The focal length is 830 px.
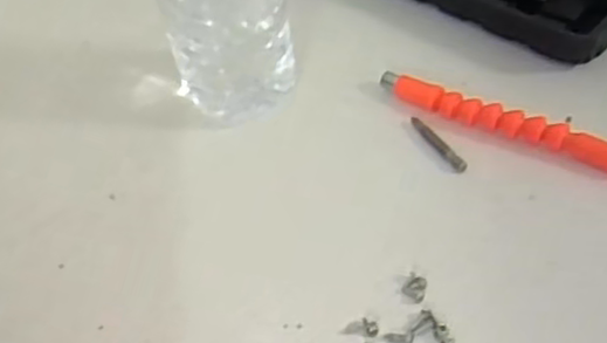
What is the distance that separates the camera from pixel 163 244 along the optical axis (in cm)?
43.7

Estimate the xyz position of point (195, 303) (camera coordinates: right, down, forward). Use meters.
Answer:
(-0.053, 0.066, 0.410)

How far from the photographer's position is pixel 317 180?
45.6 centimetres

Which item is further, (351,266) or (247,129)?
(247,129)

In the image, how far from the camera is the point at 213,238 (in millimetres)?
435

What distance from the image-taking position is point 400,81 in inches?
19.15

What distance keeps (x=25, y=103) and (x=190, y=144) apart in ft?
0.38

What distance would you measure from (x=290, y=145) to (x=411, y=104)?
0.07 metres

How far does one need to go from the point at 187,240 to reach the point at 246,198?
0.04m

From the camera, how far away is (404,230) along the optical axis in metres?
0.43

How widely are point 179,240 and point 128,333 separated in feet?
0.19

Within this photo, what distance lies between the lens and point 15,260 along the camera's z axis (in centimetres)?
43.5

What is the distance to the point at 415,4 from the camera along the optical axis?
0.54 m

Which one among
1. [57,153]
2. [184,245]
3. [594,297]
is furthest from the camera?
[57,153]

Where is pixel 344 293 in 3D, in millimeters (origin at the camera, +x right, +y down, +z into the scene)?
(20, 60, 404)

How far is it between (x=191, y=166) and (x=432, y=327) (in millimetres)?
169

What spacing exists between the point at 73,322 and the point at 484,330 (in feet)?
0.66

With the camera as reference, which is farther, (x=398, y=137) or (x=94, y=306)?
(x=398, y=137)

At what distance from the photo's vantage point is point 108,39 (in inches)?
21.85

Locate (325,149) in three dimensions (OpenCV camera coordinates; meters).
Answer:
(0.013, -0.013, 0.470)

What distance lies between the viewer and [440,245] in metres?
0.41

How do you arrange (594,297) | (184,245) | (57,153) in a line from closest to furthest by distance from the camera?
(594,297) < (184,245) < (57,153)

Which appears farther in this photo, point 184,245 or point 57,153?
point 57,153
